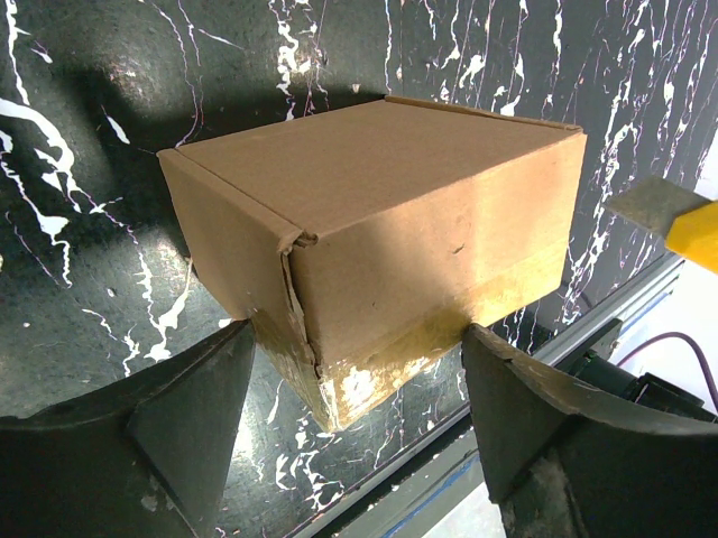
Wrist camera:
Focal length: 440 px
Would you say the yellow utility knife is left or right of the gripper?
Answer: Going by the photo, right.
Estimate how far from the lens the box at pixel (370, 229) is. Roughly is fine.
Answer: Close to 0.10 metres.
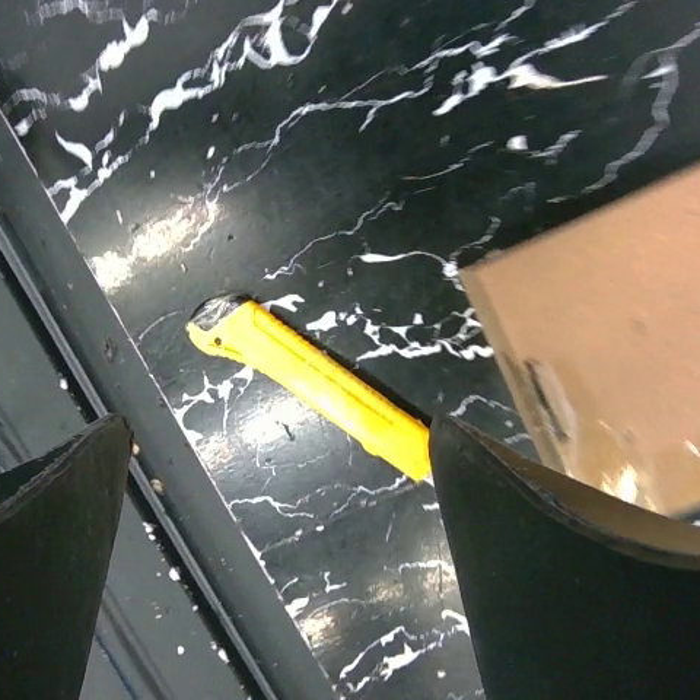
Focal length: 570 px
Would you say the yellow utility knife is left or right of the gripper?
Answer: Going by the photo, left.
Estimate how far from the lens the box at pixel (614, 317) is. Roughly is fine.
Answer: Close to 0.18 metres.
